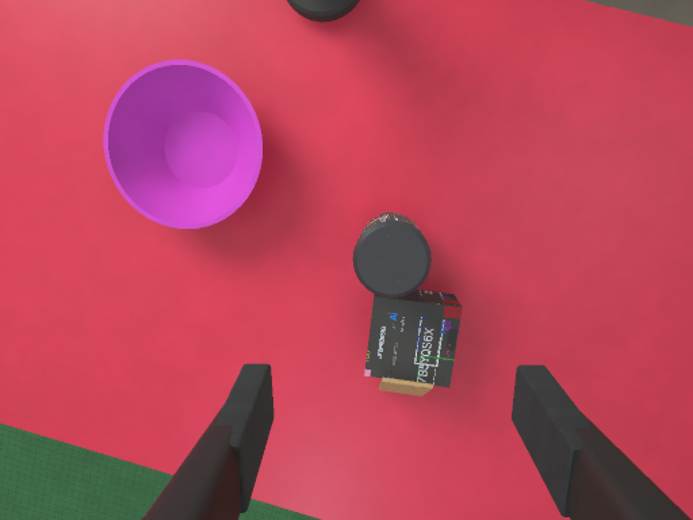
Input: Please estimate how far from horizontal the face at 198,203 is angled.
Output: 50°
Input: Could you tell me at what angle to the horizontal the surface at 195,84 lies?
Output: 52°
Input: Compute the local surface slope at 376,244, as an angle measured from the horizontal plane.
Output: 0°
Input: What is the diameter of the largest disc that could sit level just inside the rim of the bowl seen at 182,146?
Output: 154 mm
